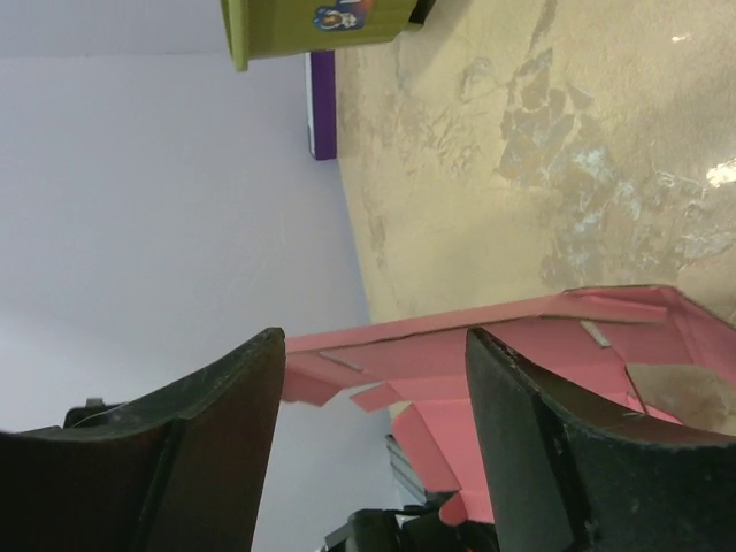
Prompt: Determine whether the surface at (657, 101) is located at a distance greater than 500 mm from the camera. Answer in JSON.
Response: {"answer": false}

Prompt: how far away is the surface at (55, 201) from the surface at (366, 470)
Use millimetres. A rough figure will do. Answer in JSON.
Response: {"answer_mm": 679}

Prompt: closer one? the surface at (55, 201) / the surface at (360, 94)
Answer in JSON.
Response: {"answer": "surface at (360, 94)"}

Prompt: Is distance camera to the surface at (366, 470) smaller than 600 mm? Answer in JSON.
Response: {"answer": false}

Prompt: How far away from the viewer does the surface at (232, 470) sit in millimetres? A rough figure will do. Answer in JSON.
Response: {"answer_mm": 98}

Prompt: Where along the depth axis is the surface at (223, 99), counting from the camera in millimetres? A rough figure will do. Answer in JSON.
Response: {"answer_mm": 803}

